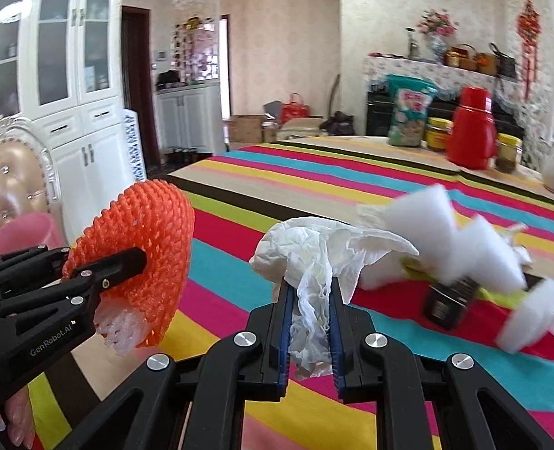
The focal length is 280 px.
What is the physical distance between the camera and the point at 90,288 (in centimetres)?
12.1

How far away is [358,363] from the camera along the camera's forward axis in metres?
0.069

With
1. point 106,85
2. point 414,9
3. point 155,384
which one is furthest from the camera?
point 414,9

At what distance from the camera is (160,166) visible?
128.62 inches

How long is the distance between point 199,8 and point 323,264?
3.825 metres

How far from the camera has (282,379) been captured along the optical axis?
0.067 metres

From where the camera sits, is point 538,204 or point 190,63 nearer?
point 538,204

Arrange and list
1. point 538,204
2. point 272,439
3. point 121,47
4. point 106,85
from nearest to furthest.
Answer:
point 272,439, point 538,204, point 106,85, point 121,47

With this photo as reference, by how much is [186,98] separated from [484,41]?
10.922ft

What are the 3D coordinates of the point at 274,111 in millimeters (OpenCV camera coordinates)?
(-59, -1665, 3903)

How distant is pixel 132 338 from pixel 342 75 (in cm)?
279.0

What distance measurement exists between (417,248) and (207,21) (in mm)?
3659

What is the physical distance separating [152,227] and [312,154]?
0.606 meters

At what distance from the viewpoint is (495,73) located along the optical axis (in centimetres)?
162.3

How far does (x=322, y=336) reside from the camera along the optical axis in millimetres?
92

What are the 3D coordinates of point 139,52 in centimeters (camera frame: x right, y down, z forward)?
(-173.4, -203.7, 260.7)

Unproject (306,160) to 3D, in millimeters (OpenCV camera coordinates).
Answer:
(73, -158, 676)

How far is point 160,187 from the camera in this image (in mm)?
195

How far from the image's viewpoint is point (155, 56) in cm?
281.0

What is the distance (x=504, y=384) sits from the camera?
0.478ft

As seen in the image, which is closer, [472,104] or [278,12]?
[472,104]

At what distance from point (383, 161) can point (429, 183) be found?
15.8 cm

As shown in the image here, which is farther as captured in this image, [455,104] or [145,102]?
[145,102]
